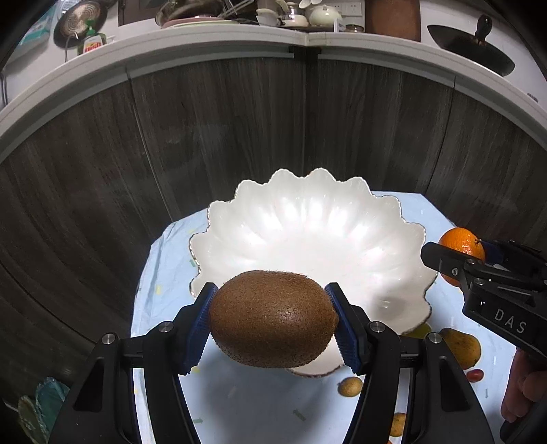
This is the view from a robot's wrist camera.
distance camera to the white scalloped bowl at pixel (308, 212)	31.8 centimetres
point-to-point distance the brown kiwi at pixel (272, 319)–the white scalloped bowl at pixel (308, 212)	25.8 centimetres
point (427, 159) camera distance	35.3 centimetres
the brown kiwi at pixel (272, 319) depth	7.4 centimetres
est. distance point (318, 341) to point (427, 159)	47.8 centimetres
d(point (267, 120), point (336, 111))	18.3 centimetres
